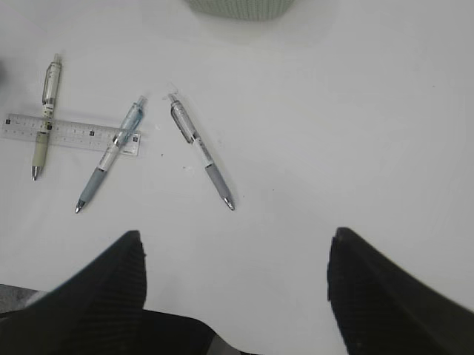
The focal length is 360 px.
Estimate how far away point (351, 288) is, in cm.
10.0
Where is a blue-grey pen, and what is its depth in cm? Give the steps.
Location: (134, 117)
Edges: (79, 210), (144, 98)
Span in the image = sqrt((144 - 79)^2 + (210 - 98)^2) = 129 px
Actual span: about 14.6 cm
Depth = focal length * actual span / span in the image = 360 * 14.6 / 129 = 40.7 cm
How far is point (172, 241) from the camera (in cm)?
40.2
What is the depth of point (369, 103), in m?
0.399
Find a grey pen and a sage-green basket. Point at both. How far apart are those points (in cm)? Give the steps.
Grey pen: pixel (180, 115), depth: about 40.8 cm
Sage-green basket: pixel (255, 10), depth: about 38.7 cm
Gap across the image: about 13.6 cm
Depth gap = 40.8 - 38.7 = 2.1 cm
Straight-line distance = sqrt(gap across the image^2 + depth gap^2) = sqrt(13.6^2 + 2.1^2) = 13.8 cm
